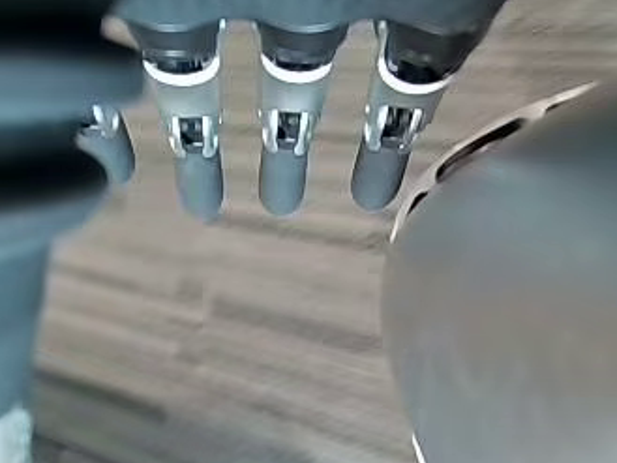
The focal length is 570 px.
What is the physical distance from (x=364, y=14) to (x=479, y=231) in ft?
0.178

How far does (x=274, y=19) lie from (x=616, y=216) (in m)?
0.058

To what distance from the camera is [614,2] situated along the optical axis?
574mm

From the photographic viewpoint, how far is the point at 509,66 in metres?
0.605

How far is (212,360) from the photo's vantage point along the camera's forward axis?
733 millimetres

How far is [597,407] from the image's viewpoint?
0.086 m

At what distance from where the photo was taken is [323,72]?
14.6 centimetres

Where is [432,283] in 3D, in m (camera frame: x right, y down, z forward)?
(0.029, 0.013, 0.137)

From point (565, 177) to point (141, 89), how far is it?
7.3cm

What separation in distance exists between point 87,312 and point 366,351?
1.408 feet

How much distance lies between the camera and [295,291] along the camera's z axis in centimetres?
69.1

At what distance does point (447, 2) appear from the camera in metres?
0.085

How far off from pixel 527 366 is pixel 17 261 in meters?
0.084

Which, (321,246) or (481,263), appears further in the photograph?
(321,246)

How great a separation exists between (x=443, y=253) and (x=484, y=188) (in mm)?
17

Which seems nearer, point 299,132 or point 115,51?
point 115,51

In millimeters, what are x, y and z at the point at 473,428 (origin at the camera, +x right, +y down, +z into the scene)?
(33, 39, 112)

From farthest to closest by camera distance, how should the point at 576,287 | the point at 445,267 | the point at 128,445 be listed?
the point at 128,445, the point at 445,267, the point at 576,287

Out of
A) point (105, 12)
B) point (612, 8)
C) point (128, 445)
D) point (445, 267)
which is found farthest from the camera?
point (128, 445)

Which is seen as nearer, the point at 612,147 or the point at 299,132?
the point at 612,147

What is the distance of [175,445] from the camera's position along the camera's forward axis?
0.753m

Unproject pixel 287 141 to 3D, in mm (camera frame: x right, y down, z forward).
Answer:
(-6, -24, 164)

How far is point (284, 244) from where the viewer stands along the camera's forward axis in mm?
697
